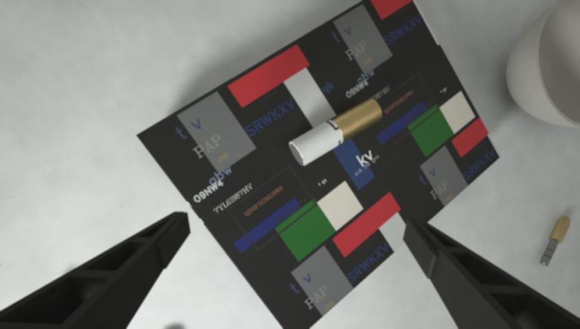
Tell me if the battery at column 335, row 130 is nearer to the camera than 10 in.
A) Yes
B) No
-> A
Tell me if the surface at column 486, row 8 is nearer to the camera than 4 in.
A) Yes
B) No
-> B
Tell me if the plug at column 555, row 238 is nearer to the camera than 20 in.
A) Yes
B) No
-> A
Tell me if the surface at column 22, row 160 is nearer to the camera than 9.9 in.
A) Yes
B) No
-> A
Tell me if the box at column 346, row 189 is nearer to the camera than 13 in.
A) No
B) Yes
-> B
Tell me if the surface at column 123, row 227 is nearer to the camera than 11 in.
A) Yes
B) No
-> A
